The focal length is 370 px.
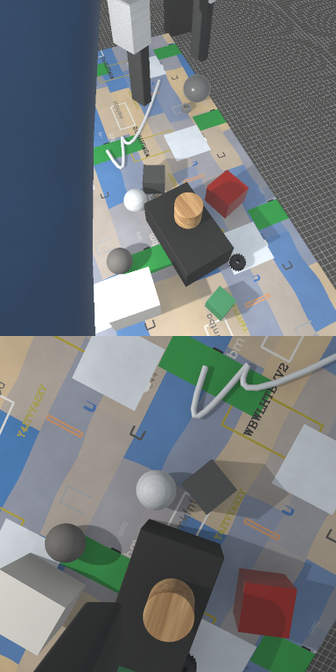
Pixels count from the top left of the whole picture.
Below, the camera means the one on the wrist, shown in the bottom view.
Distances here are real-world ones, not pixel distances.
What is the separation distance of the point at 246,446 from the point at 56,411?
19.9 centimetres

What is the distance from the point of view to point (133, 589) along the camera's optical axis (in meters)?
0.33

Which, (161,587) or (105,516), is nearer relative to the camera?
(161,587)

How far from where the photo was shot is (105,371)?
0.38 meters

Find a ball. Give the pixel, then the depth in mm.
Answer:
(156,490), 344 mm

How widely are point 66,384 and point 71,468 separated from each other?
8.6 cm

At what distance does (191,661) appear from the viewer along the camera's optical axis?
38.8 cm

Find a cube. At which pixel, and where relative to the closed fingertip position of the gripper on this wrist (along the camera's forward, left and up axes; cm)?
(209, 486), offset (22.7, -1.0, 5.8)

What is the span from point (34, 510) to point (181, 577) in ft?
0.58

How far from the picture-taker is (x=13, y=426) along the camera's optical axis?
1.275 ft

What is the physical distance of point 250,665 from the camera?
1.301 feet

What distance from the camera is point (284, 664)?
1.290ft

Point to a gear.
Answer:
[190, 664]

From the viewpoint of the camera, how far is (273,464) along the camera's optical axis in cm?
37.2

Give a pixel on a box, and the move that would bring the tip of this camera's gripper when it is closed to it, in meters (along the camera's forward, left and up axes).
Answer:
(152, 567), offset (0.214, 0.043, -0.016)

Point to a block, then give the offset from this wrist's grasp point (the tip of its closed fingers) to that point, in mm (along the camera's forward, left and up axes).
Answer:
[29, 602], offset (224, 156, -48)

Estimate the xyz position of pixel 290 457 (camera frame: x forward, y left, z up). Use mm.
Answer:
(370, -126, 48)

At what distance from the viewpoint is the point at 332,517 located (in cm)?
37.3

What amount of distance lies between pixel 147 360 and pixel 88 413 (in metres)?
0.08

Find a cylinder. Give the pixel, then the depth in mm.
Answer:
(170,610), 294 mm

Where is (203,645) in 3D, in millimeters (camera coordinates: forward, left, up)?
(398, -39, -154)

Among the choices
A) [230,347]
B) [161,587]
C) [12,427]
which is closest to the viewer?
[161,587]
